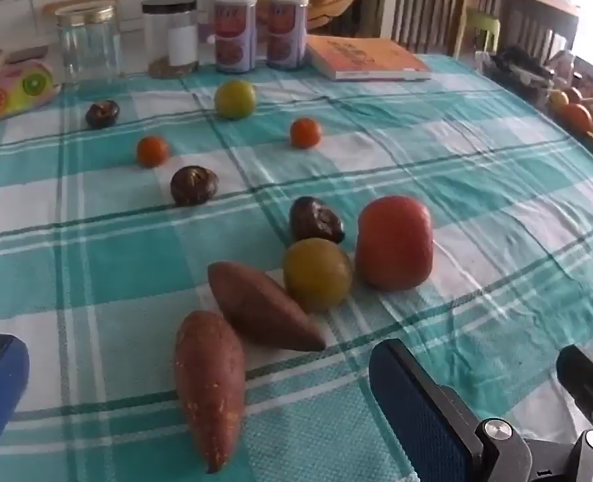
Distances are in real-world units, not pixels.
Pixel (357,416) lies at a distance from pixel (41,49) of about 286.8 cm.
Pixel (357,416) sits 23.4 cm from the camera.
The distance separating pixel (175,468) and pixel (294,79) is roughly 55.7 cm.
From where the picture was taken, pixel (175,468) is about 19.5 cm away.
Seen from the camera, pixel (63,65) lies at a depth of 48.2 cm.
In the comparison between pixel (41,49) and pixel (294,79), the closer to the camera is pixel (294,79).
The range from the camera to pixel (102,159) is 39.3 cm.
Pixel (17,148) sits 39.2 cm from the camera.
